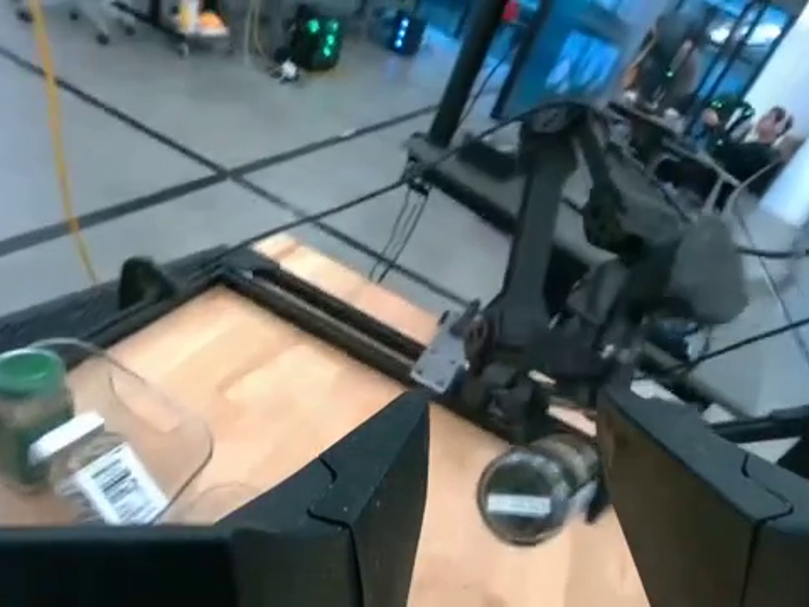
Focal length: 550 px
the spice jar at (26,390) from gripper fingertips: 41.0 cm
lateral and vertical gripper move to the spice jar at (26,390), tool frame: 31.1 cm left, 12.5 cm down
